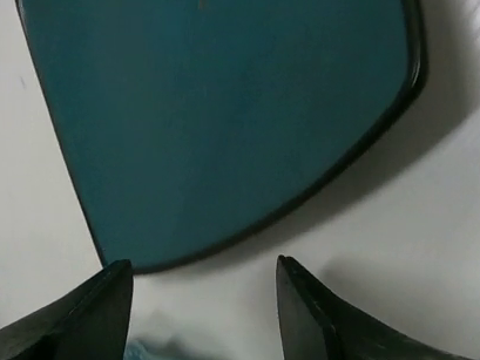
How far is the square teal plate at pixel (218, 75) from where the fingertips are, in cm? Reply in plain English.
From the fingertips, the distance to the square teal plate at pixel (218, 75) comes to 7.2 centimeters.

